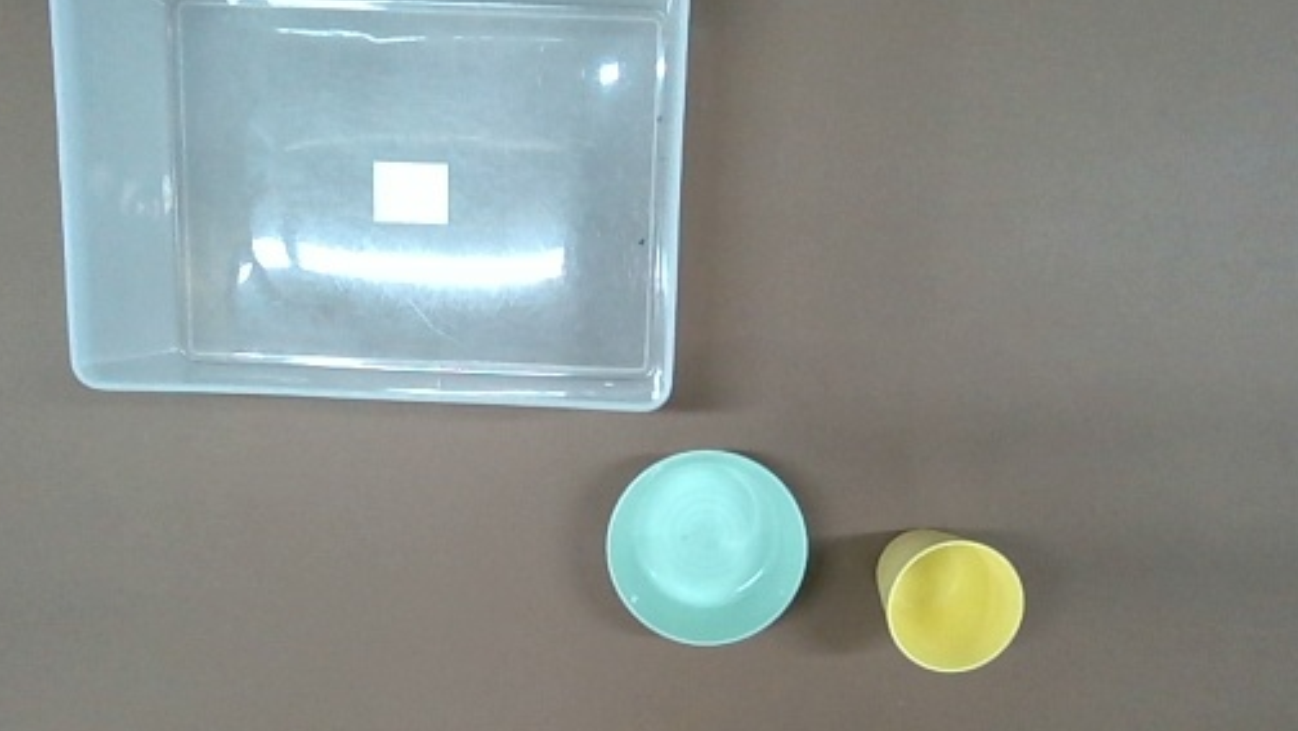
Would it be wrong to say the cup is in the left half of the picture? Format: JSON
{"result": "yes"}
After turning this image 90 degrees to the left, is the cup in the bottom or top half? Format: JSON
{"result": "top"}
